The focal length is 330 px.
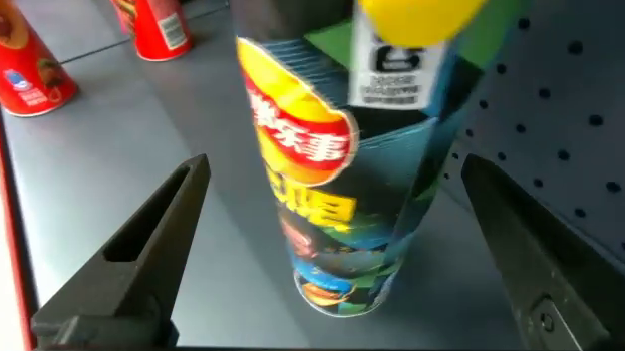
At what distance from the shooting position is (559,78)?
171 millimetres

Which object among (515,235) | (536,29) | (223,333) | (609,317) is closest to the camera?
(609,317)

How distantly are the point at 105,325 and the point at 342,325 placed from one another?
0.580ft

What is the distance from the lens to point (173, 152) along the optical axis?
30.9 cm

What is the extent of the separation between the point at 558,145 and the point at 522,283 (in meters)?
0.131

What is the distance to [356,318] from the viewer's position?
218 mm

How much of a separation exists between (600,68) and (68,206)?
1.190 feet

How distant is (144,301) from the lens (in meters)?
0.077

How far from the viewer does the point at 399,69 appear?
2.75 inches

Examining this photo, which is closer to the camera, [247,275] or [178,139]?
[247,275]

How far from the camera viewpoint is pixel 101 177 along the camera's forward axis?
292 mm

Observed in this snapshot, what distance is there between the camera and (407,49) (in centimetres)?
6.6

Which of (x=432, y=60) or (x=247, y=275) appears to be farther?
(x=247, y=275)

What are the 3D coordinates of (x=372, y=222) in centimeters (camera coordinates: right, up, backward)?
(2.2, -1.7, -11.9)

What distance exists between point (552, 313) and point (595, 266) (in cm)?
1.4

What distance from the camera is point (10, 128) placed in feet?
1.083

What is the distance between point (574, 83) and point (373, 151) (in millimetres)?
143

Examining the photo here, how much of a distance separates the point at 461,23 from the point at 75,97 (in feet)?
1.355

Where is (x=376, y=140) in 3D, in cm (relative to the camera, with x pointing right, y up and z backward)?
(1.7, 0.9, -8.6)

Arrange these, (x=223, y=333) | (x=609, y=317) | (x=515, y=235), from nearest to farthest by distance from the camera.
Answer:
1. (x=609, y=317)
2. (x=515, y=235)
3. (x=223, y=333)

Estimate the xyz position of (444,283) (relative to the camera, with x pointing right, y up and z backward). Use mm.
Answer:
(92, -75, -231)

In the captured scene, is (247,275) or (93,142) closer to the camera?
(247,275)

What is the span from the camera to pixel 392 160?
9.2 cm
